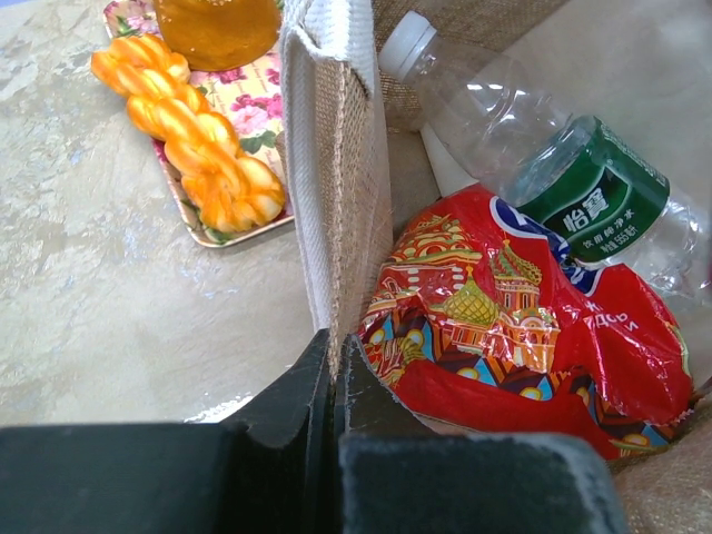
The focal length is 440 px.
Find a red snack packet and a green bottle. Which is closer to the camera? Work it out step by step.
Red snack packet: at (502, 335), depth ≈ 17.6 cm
Green bottle: at (556, 177), depth ≈ 22.2 cm
Compare the depths: 17.6 < 22.2
Answer: red snack packet
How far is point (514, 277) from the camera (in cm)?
19.0
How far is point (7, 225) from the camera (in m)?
0.348
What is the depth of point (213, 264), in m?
0.346
